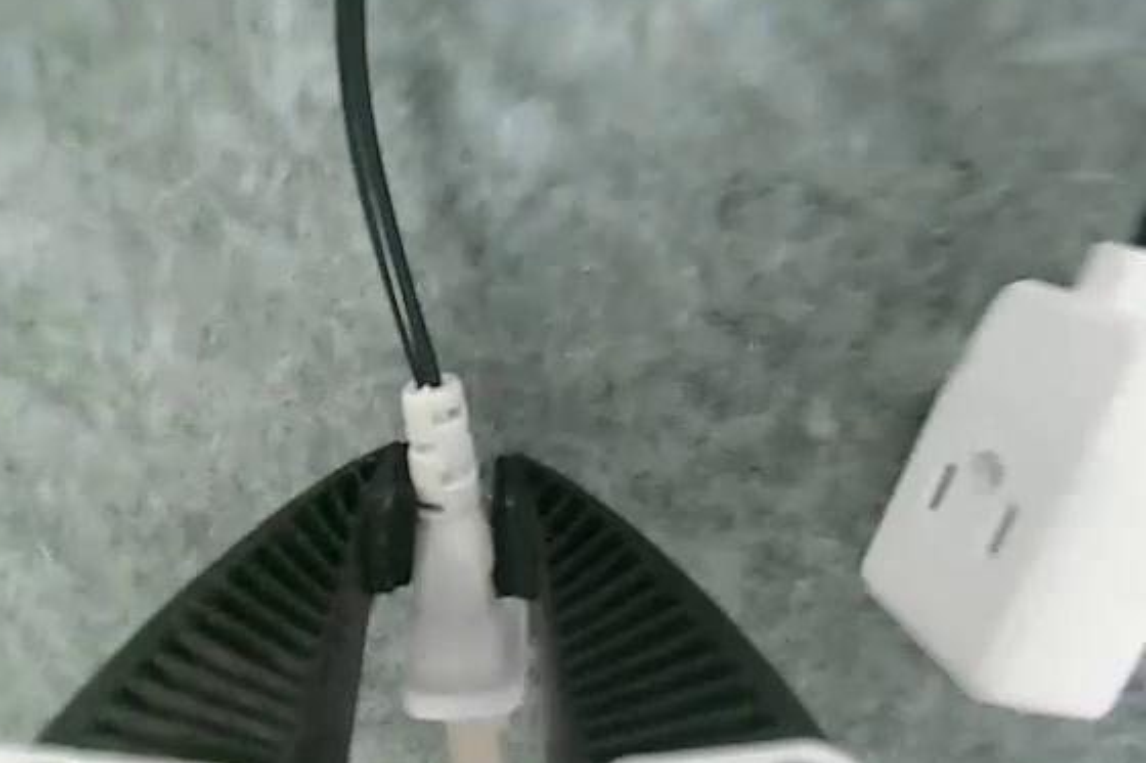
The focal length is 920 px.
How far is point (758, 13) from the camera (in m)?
0.12
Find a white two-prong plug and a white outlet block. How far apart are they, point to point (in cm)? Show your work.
White two-prong plug: at (457, 629), depth ≈ 12.1 cm
White outlet block: at (1022, 539), depth ≈ 11.0 cm
Gap across the image ≈ 6.9 cm
Depth gap = 12.1 - 11.0 = 1.1 cm
Total distance = sqrt(gap across the image^2 + depth gap^2) = sqrt(6.9^2 + 1.1^2) = 7.0 cm
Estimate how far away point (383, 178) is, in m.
0.11
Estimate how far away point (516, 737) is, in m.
0.14
